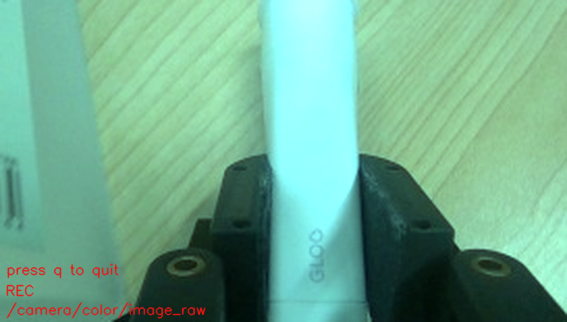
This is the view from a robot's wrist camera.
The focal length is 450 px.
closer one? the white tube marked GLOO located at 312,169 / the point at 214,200 white tube marked GLOO located at 312,169
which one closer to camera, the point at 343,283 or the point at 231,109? point at 343,283
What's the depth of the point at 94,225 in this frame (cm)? 9.1
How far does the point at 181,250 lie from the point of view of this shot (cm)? 7.4
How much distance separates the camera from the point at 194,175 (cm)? 11.6
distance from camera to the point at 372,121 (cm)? 12.3
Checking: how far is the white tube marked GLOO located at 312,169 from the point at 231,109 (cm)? 4.3
